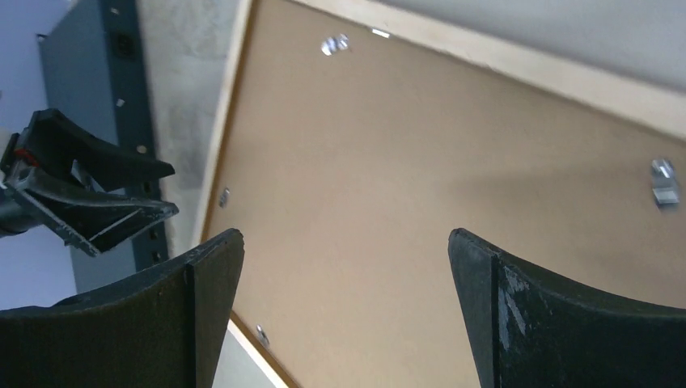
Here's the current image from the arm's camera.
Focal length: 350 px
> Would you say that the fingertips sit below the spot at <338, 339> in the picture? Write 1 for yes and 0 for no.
0
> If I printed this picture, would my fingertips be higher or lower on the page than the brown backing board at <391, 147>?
lower
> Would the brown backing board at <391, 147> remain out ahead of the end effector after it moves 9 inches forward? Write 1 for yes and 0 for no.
0
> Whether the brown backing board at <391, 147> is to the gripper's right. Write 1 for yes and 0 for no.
1
